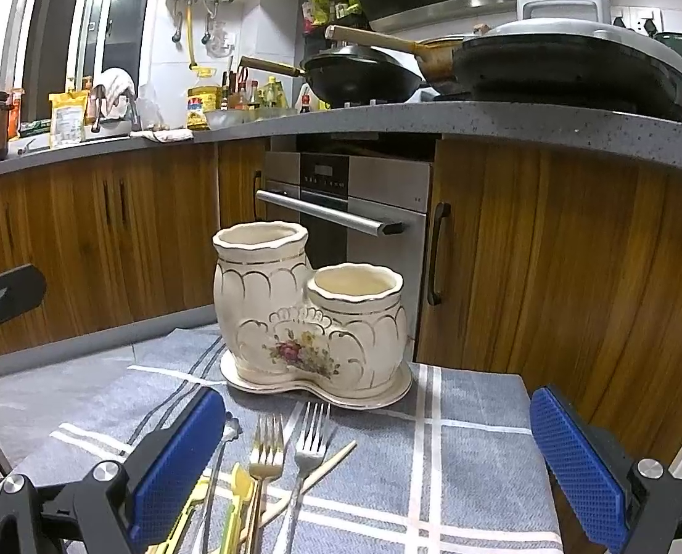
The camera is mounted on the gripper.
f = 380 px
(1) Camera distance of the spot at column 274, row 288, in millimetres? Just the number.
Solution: 299
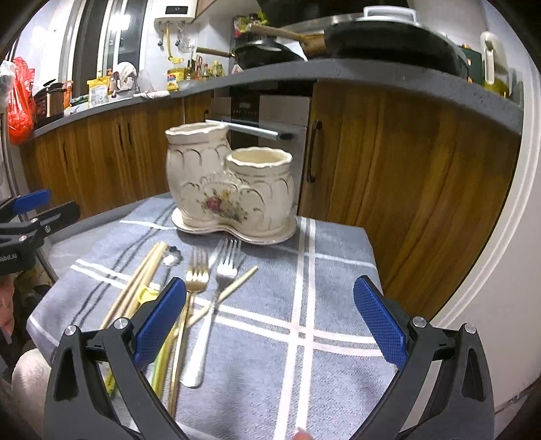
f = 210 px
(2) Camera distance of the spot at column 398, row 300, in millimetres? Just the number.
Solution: 366
